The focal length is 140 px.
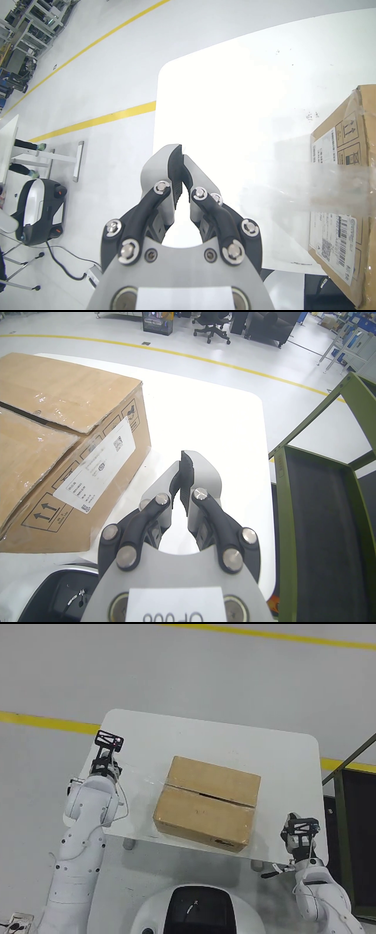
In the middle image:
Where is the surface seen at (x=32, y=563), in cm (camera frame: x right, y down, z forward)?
(-49.9, 33.1, 43.5)

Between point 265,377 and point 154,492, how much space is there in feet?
8.114

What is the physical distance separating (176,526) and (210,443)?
8.55 inches

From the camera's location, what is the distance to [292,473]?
557mm

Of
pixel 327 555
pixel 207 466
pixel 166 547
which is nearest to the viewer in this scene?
pixel 207 466

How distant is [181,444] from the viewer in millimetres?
357

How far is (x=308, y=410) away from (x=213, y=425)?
6.468 ft

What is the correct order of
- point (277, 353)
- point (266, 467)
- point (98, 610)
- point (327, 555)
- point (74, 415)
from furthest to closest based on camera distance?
point (277, 353), point (327, 555), point (266, 467), point (74, 415), point (98, 610)

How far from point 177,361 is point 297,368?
2.037 meters

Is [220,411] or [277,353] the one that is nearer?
[220,411]

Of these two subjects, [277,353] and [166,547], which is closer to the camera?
[166,547]

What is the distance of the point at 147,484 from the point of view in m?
0.300

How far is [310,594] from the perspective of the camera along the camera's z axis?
0.348 m

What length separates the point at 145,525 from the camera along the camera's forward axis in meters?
0.071

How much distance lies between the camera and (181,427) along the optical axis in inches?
15.17

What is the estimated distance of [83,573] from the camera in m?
0.480

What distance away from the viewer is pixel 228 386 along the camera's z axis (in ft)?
5.396

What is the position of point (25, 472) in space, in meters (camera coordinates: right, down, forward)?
(-0.132, 0.006, 0.114)

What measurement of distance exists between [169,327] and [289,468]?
2960 mm

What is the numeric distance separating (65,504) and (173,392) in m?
0.436

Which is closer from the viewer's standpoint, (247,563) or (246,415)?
(247,563)

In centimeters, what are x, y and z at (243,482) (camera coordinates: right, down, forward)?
(14.3, 4.1, 31.4)

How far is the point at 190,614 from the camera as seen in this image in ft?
0.143
